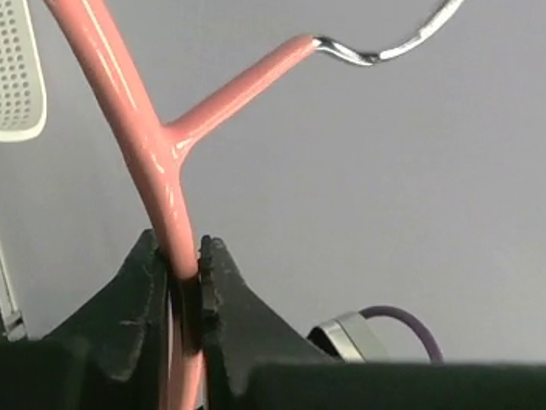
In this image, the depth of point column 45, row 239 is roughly 0.781 meters.
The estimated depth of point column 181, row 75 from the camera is 0.729 meters.
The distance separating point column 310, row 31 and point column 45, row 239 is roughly 0.433 meters.
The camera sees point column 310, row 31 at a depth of 0.706 meters.
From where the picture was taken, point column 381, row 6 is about 0.694 meters away.
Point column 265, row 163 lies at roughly 0.740 meters from the camera.
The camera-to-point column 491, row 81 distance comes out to 0.699 meters.
